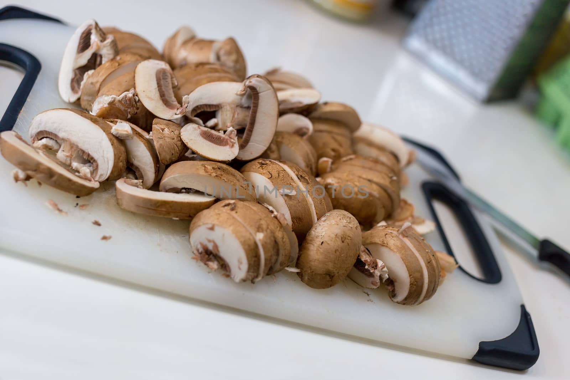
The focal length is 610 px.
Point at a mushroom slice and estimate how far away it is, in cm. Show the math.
Position in the image: (82, 142)
Endpoints: (37, 115), (124, 168)
Span in the image = sqrt((124 - 37)**2 + (168 - 115)**2) = 102 px
Actual span ~ 5.1 cm
Depth = focal length * actual span / span in the image = 610 * 5.1 / 102 = 30.5 cm
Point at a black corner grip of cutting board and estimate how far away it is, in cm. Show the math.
Position in the image: (512, 347)
Endpoints: (483, 363), (535, 334)
Span in the image = sqrt((535 - 483)**2 + (363 - 334)**2) = 60 px
Actual span ~ 3.3 cm
Depth = focal length * actual span / span in the image = 610 * 3.3 / 60 = 33.5 cm
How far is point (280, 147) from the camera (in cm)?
35.9
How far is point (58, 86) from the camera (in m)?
0.363
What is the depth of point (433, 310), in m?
0.344
